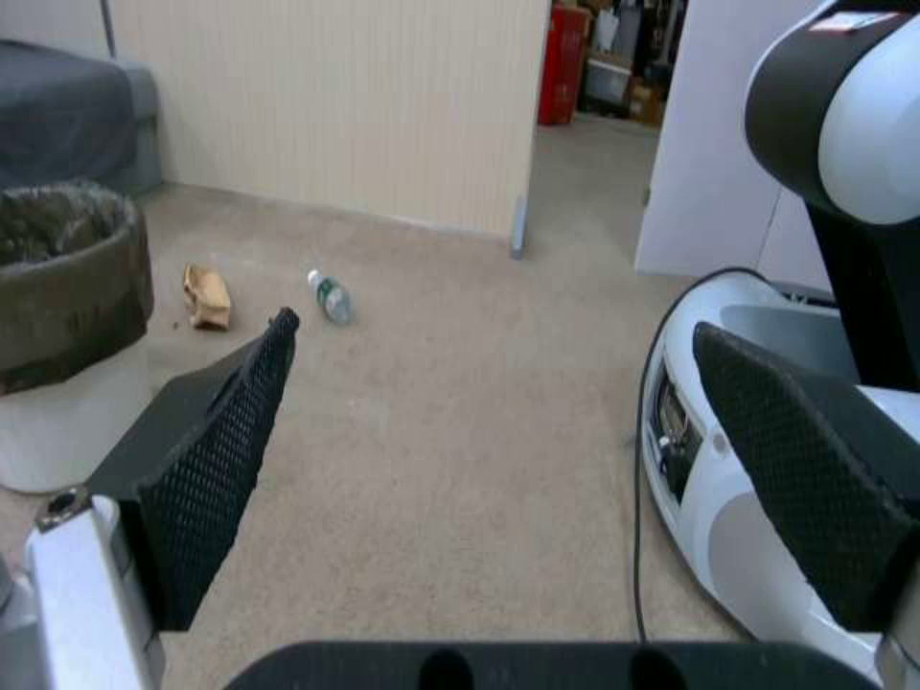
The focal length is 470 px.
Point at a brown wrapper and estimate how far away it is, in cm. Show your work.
Location: (205, 294)
Endpoints: (207, 268), (207, 328)
Apparent size = 328 - 268 = 60 px
Real size ≈ 12.9 cm
Distance = focal length * real size / apparent size = 470 * 12.9 / 60 = 101.0 cm
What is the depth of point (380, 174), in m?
1.54
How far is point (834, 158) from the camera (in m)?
0.45
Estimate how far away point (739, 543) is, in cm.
54.8
